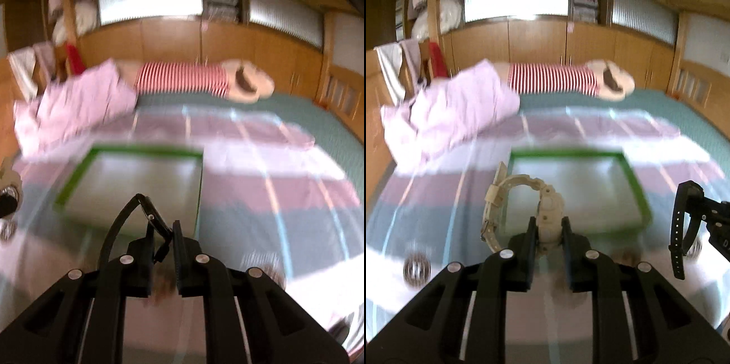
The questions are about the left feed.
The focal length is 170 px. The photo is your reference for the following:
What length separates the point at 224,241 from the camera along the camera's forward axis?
300 mm

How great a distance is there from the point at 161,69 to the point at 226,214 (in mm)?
887

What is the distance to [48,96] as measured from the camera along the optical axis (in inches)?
19.13

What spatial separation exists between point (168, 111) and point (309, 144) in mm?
597

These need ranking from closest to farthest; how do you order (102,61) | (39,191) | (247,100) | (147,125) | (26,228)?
(26,228), (39,191), (147,125), (247,100), (102,61)

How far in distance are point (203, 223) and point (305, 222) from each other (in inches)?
9.67

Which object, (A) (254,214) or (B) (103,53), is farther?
(B) (103,53)

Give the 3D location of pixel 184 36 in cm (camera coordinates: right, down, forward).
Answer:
(4.7, -94.0, 82.3)

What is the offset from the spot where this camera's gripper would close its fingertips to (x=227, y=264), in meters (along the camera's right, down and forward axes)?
(0.094, 0.106, 0.140)

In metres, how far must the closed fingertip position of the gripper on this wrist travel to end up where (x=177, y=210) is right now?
0.220

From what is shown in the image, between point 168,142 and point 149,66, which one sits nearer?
point 168,142

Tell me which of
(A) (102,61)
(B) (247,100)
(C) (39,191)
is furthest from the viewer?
(A) (102,61)

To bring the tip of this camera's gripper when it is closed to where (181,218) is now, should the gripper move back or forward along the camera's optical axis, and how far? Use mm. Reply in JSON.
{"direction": "forward", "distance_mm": 205}

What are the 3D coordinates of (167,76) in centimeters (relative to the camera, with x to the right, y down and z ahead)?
(-6.9, -59.4, 83.6)

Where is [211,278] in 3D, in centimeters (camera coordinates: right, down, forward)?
(1.3, 4.0, 6.4)

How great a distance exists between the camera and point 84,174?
366mm

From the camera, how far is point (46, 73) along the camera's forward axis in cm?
54.9

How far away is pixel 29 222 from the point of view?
0.980ft

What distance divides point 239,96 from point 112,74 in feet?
2.070

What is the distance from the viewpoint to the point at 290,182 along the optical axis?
402mm

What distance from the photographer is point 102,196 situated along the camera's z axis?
366mm

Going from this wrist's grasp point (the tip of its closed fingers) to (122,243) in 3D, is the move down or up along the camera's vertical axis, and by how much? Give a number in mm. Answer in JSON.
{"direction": "down", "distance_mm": 78}

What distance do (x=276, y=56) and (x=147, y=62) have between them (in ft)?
3.080

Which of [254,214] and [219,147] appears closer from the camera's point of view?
[254,214]

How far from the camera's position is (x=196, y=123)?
0.599 meters

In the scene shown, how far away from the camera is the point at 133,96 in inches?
25.56

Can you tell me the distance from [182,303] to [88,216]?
26.0cm
